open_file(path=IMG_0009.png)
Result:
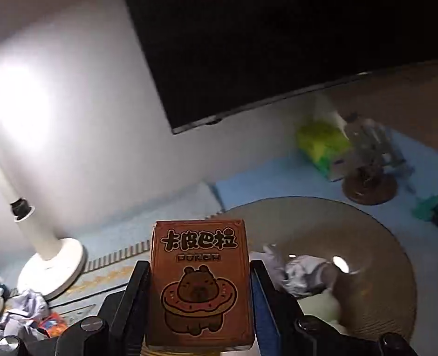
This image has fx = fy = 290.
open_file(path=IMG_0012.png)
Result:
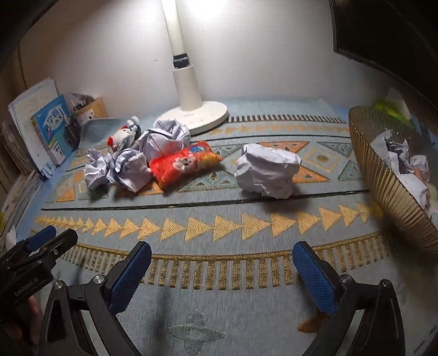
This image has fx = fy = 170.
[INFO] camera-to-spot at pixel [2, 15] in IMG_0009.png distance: 32 cm
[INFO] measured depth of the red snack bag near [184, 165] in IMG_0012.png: 19 cm
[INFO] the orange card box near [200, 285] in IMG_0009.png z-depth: 10 cm
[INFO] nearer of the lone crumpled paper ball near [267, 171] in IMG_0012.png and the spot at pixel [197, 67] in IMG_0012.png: The lone crumpled paper ball near [267, 171] in IMG_0012.png
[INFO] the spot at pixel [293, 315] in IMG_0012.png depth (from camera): 9 cm
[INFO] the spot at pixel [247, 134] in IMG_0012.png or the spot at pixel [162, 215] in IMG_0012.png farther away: The spot at pixel [247, 134] in IMG_0012.png
